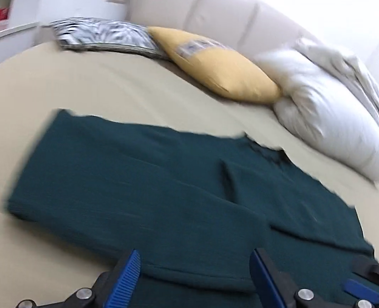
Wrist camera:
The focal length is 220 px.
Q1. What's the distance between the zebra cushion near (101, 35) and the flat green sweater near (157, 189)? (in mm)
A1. 542 millimetres

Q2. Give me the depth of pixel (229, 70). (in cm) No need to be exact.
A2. 53 centimetres, roughly.

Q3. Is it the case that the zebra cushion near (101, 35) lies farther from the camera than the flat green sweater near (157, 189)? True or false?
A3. true

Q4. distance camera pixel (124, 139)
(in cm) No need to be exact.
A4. 24 centimetres or so.

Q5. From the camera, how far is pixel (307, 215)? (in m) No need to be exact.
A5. About 0.27 metres from the camera.

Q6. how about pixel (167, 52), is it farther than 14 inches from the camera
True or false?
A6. true

